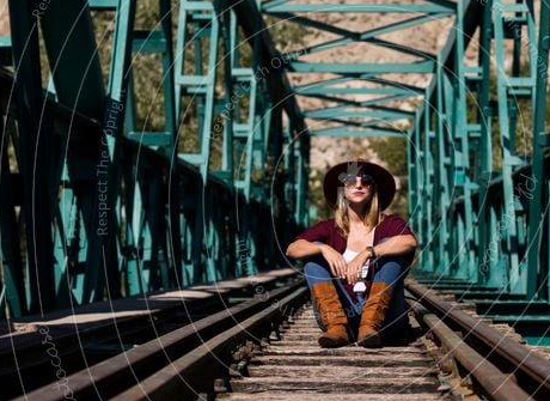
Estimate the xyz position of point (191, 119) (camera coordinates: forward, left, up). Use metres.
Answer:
(46.02, 3.24, 3.18)

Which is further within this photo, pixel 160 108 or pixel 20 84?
pixel 160 108

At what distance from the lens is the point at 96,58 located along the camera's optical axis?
10.6 meters

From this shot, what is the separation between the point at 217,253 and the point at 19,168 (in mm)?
11835

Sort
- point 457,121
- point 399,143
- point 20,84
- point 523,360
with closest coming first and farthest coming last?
point 523,360 → point 20,84 → point 457,121 → point 399,143

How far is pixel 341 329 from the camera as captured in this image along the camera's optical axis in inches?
249

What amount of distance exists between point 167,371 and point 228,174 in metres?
16.2

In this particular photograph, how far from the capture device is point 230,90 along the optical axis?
850 inches

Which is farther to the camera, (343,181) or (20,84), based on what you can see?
(20,84)

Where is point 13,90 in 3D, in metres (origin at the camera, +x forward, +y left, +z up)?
(7.68, 1.69, 0.71)

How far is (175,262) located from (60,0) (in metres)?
5.06

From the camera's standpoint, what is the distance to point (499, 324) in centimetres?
710

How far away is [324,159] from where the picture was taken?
238ft

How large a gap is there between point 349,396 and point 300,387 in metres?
0.58

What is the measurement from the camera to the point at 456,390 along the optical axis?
14.8ft

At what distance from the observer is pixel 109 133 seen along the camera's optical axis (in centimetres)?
1048

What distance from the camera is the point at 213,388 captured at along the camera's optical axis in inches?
192

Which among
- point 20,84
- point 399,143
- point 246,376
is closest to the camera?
point 246,376

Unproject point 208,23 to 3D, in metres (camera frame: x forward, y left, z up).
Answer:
(19.44, 1.09, 2.92)

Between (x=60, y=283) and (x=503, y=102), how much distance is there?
385 inches

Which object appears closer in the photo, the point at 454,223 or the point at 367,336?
the point at 367,336

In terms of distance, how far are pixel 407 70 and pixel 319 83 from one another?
437 centimetres

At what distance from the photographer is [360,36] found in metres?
27.6
